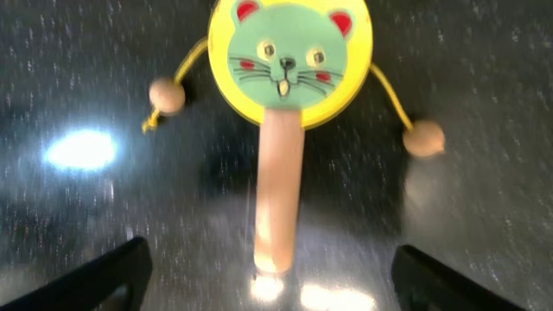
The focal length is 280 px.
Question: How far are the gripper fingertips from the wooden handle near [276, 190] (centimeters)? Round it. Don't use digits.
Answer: Two centimetres

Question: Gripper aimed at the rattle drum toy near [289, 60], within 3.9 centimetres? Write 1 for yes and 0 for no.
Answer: 0

